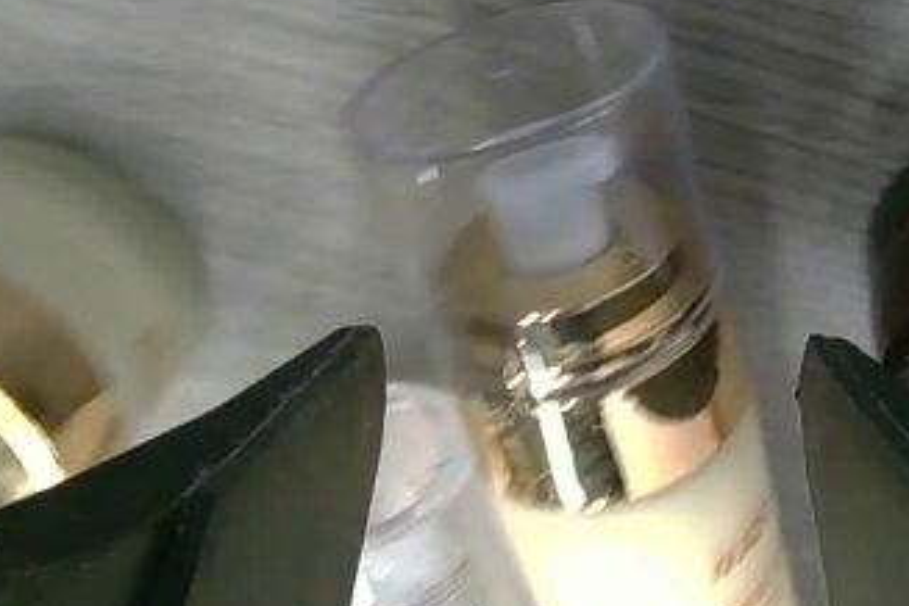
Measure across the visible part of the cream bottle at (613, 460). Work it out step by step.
Actual size ≈ 3.9 cm
Endpoints: (492, 492), (761, 423)
Apparent size = √((761 - 492)² + (492 - 423)²) = 278 px
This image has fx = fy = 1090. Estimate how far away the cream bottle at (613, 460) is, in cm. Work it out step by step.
Depth = focal length · actual size / apparent size = 1090 · 3.9 / 278 = 15.3 cm
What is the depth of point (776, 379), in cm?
18.3
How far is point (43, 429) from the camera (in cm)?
14.7
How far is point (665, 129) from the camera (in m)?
0.135
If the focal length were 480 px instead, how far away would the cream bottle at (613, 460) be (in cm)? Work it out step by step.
Depth = focal length · actual size / apparent size = 480 · 3.9 / 278 = 6.7 cm
